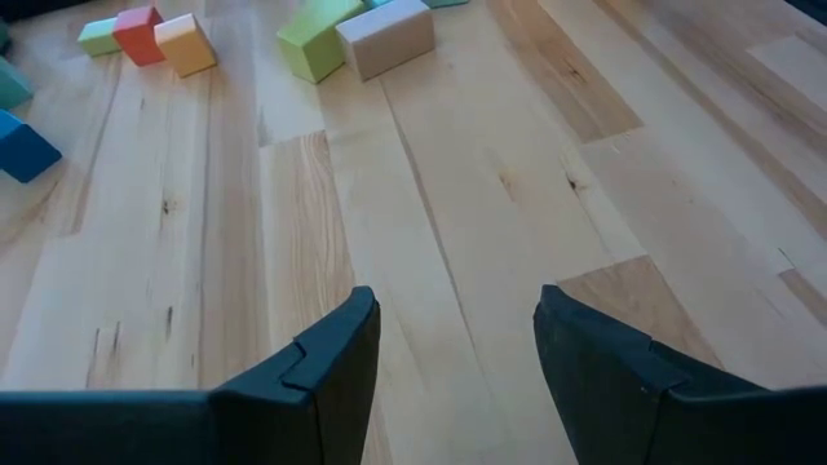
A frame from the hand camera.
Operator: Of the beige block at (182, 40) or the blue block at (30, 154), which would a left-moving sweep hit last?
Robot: the blue block
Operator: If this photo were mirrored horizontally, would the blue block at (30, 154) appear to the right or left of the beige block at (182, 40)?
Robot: right
